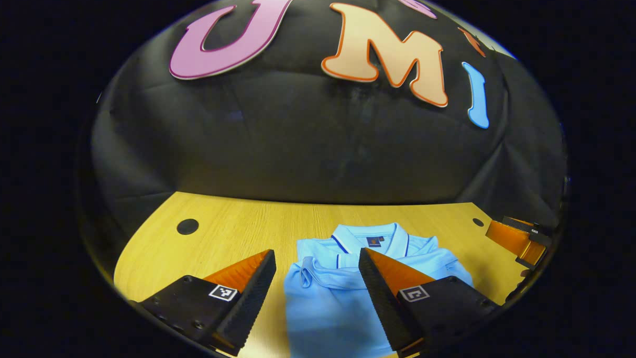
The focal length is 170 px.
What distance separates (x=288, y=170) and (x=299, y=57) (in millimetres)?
250

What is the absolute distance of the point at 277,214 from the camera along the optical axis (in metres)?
0.33

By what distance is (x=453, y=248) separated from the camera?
0.25 m

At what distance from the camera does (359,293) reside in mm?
170

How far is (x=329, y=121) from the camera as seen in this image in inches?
11.43

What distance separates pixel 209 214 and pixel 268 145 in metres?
0.20

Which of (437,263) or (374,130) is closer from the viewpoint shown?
(437,263)

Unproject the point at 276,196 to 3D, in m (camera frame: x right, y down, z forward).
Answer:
(-0.092, 0.043, 0.358)

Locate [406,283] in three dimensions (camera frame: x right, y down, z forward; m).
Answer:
(0.054, 0.071, 0.072)

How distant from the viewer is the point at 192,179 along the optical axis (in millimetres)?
304

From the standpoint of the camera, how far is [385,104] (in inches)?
11.14

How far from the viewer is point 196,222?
10.36 inches

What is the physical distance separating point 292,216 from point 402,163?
0.911 feet

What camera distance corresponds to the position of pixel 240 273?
0.09 metres

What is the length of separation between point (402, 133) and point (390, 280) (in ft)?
1.07

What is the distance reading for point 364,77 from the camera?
25.2 centimetres

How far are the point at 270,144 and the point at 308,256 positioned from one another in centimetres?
22.8

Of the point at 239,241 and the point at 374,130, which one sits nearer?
the point at 239,241

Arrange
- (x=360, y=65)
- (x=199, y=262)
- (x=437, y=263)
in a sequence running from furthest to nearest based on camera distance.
(x=360, y=65) → (x=437, y=263) → (x=199, y=262)

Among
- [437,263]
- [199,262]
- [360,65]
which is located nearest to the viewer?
[199,262]

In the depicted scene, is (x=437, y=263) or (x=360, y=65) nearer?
(x=437, y=263)

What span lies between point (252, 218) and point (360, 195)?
0.25 meters

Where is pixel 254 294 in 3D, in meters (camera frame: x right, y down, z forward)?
(-0.040, 0.080, 0.075)
